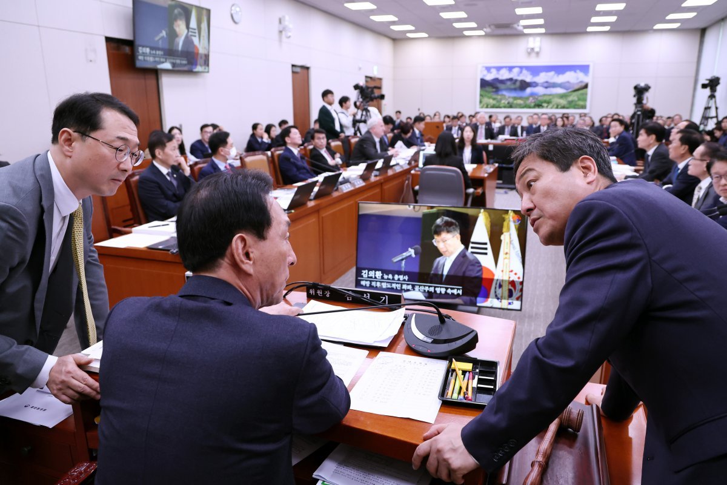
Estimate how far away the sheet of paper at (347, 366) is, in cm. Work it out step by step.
Endpoints: (321, 343), (368, 353)
True span ≈ 12.4 cm
Apparent span = √((368 − 321)² + (353 − 343)²) = 48 px
Focal length ≈ 490 px
Depth = focal length × true span / apparent span = 490 × 12.4 / 48 = 126.6 cm
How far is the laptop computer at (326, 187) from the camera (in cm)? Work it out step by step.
Endpoints: (312, 198), (342, 173)
True span ≈ 30.0 cm
Apparent span = √((342 − 312)² + (198 − 173)²) = 39 px
Depth = focal length × true span / apparent span = 490 × 30.0 / 39 = 376.9 cm
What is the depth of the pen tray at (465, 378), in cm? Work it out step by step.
Endpoints: (442, 379), (497, 388)
True span ≈ 13.1 cm
Apparent span = √((497 − 442)² + (388 − 379)²) = 56 px
Depth = focal length × true span / apparent span = 490 × 13.1 / 56 = 114.6 cm
